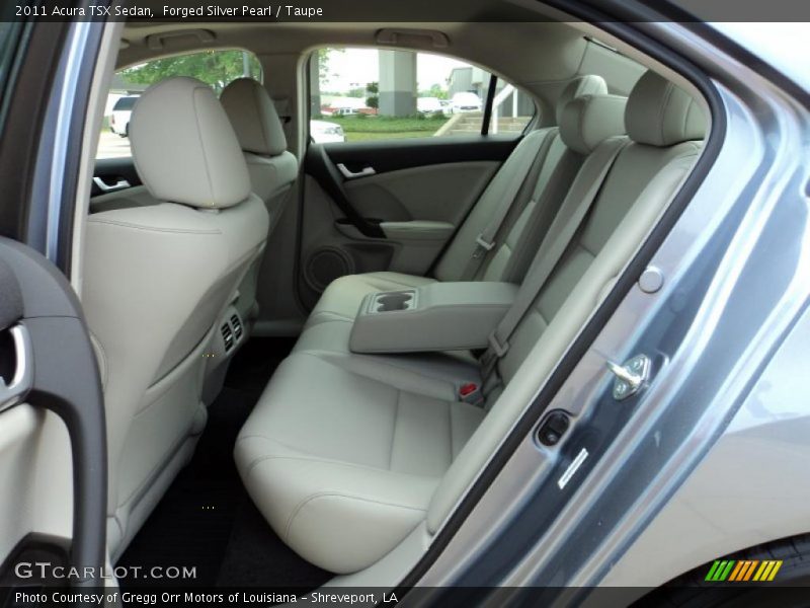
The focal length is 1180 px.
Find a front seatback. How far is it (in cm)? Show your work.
Location: (164, 289)
Edges: (119, 552), (200, 82)
Size in pixels = √((200 - 119)² + (552 - 82)²) = 477 px
Real size ≈ 86.6 cm
Distance from the camera = focal length · real size / size in pixels = 1180 · 86.6 / 477 = 214.2 cm
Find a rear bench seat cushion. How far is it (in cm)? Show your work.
Location: (348, 453)
Edges: (259, 508), (456, 388)
Size in pixels = √((456 - 259)² + (508 - 388)²) = 231 px
Real size ≈ 44.4 cm
Distance from the camera = focal length · real size / size in pixels = 1180 · 44.4 / 231 = 226.8 cm
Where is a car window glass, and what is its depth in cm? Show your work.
Location: (405, 96)
Edges: (310, 90), (533, 104)
Size in pixels = √((533 - 310)² + (104 - 90)²) = 223 px
Real size ≈ 71.5 cm
Distance from the camera = focal length · real size / size in pixels = 1180 · 71.5 / 223 = 378.3 cm
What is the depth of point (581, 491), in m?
1.774
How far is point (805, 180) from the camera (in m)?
1.720
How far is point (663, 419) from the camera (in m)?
1.727
